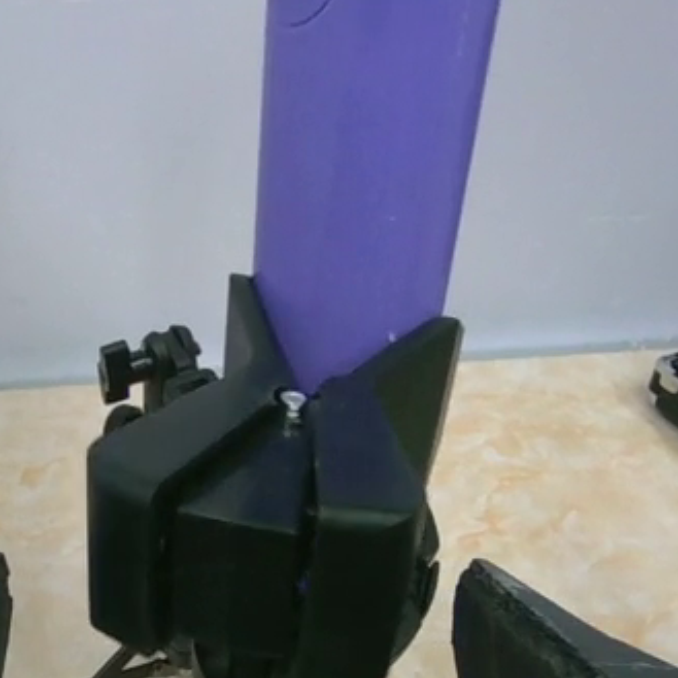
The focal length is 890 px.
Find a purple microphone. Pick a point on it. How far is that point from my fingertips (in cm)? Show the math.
Where the fingertips would meet: at (222, 582), depth ≈ 14.9 cm
Purple microphone: at (380, 34), depth ≈ 12.4 cm
Forward = object depth − fingertip depth = 12.4 − 14.9 = -2.5 cm
Right of the fingertips ≈ 2.2 cm
Down from the fingertips ≈ -8.0 cm
Distance = √(forward² + right² + down²) = √((-2.5)² + 2.2² + (-8.0)²) = 8.7 cm
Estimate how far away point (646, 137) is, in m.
0.582
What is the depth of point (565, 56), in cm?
54.1
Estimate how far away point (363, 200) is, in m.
0.136
